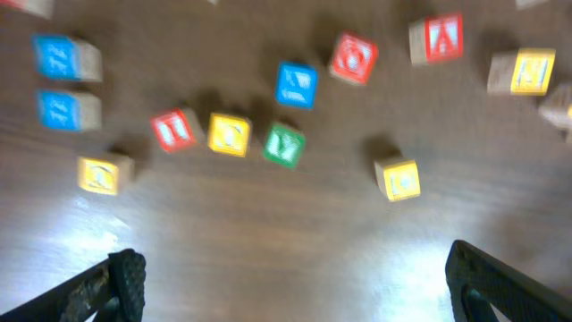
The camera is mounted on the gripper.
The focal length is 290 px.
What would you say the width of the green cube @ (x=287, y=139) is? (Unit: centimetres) 3.1 centimetres
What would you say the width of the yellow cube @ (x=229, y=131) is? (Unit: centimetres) 3.5 centimetres
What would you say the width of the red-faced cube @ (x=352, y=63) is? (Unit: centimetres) 3.4 centimetres
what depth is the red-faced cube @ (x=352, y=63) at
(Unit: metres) 0.241 metres
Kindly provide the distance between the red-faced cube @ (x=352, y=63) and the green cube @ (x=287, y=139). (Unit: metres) 0.085 metres
